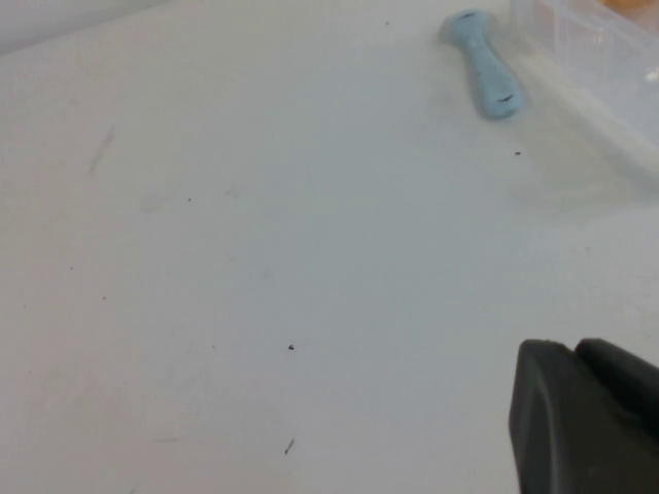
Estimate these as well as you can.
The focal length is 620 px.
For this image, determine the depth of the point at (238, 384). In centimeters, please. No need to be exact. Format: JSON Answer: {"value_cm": 30}
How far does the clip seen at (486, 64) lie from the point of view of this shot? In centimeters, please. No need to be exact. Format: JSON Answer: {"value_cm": 43}
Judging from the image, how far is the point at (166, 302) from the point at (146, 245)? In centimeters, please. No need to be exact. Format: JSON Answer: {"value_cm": 6}
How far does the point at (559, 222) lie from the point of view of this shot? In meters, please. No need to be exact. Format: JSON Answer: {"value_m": 0.32}
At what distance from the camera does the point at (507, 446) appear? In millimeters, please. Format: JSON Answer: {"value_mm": 240}
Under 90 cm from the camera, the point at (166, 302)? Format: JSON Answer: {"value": true}
